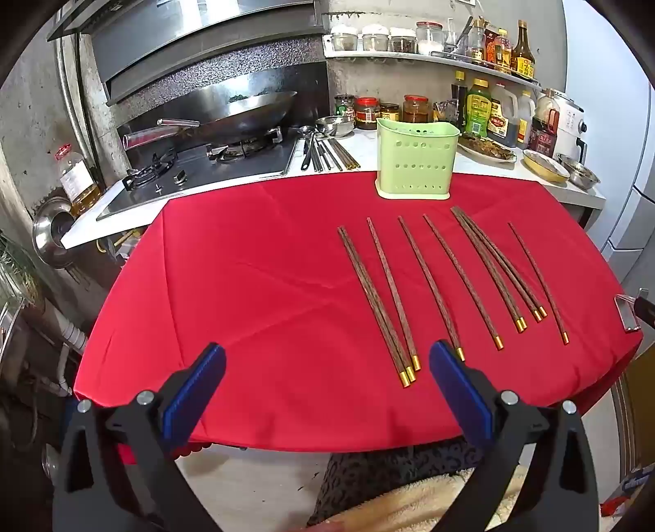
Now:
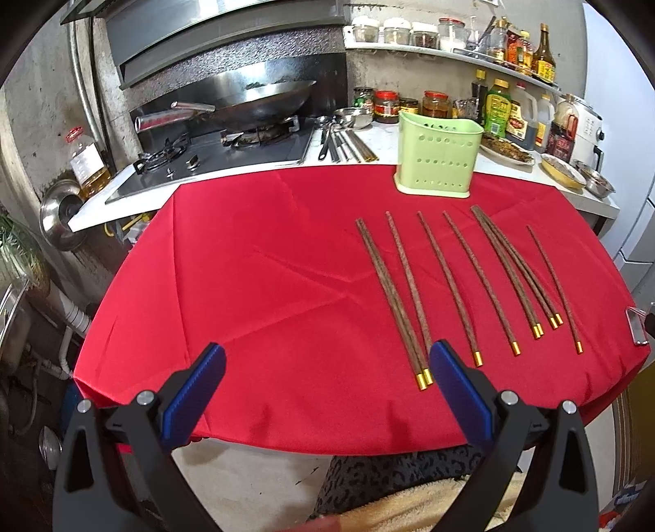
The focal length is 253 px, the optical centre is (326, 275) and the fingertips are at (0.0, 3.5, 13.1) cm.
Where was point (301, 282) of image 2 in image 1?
[286, 290]
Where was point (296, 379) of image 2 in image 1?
[287, 381]
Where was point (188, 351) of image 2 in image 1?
[183, 359]
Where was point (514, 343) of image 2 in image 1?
[497, 338]
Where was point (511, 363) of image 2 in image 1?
[495, 357]
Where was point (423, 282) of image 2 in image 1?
[404, 285]
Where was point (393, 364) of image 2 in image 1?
[378, 363]
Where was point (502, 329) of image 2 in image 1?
[484, 325]
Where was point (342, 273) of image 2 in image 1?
[325, 280]
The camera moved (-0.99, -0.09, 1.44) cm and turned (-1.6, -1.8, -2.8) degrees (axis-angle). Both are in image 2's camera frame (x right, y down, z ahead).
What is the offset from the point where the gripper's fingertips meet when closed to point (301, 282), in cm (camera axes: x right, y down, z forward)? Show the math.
Match in image 1: (286, 290)
Lens distortion: small
Without the rotation = (286, 290) rotated by (1.6, 1.8, 2.8) degrees = (294, 281)
Parallax in x = 294 - 301 = -7 px, too small to triangulate
Estimated depth ≈ 30.2 cm
Right of the camera = (x - centre x) · depth / focal length = (301 - 326) · 30.2 / 253 = -3.0 cm
Down from the camera = (y - centre y) · depth / focal length = (282 - 275) · 30.2 / 253 = 0.8 cm
From the fingertips = (right, down, depth) - fingertips = (-3.0, 0.8, 30.2) - (0.0, 3.5, 13.1) = (-3.0, -2.7, 17.1) cm
Would the fingertips close on that exact spot? no
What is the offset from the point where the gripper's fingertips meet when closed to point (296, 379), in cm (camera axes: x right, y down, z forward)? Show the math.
Match in image 1: (287, 381)
Lens distortion: small
Without the rotation = (287, 381) rotated by (1.6, 1.8, 2.8) degrees = (291, 371)
Parallax in y = 371 - 379 = -8 px, too small to triangulate
Estimated depth ≈ 22.5 cm
Right of the camera ≈ -2.9 cm
Down from the camera ≈ 9.9 cm
From the fingertips = (right, down, depth) - fingertips = (-2.9, 9.9, 22.5) - (0.0, 3.5, 13.1) = (-2.9, 6.4, 9.4) cm
Would the fingertips close on that exact spot? no
